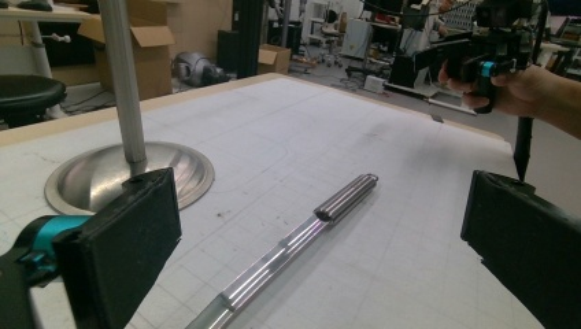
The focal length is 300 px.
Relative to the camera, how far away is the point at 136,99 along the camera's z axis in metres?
0.264

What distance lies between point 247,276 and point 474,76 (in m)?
0.355

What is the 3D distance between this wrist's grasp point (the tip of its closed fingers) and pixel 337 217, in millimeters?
164

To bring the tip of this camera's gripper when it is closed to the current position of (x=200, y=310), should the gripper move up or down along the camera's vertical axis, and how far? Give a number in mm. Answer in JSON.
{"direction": "down", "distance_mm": 83}

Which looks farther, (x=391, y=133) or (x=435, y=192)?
(x=391, y=133)

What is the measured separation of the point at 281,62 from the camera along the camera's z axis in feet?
9.021

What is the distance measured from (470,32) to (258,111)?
0.328 m

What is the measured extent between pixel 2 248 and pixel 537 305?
0.287 meters

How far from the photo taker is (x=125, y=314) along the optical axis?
2.46 inches

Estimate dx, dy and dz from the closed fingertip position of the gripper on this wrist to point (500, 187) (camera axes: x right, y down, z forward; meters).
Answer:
(0.042, -0.002, -0.041)

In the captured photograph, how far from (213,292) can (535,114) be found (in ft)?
1.505

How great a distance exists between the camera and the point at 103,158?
0.990ft

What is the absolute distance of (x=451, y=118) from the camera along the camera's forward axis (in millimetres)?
2792

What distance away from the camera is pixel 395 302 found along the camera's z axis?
209 mm

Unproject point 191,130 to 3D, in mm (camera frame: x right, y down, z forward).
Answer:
(-137, -46, 407)

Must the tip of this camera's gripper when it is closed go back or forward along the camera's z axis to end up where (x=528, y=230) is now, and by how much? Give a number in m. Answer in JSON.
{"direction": "back", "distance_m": 0.050}

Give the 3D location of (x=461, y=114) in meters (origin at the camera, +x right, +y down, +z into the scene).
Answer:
(1.721, -0.505, 2.990)

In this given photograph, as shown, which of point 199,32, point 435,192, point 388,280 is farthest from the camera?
point 199,32

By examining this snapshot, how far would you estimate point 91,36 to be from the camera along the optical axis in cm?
195.0

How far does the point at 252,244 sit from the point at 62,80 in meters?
2.636

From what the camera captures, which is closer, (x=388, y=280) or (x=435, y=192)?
(x=388, y=280)

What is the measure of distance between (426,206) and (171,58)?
2.744 meters

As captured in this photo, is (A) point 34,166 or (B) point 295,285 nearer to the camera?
(B) point 295,285

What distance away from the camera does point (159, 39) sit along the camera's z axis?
76.31 inches

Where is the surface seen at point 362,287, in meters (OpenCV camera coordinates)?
(0.052, 0.090, 0.216)

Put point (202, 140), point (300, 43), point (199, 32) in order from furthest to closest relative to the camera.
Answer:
point (300, 43), point (199, 32), point (202, 140)

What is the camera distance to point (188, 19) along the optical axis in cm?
274.1
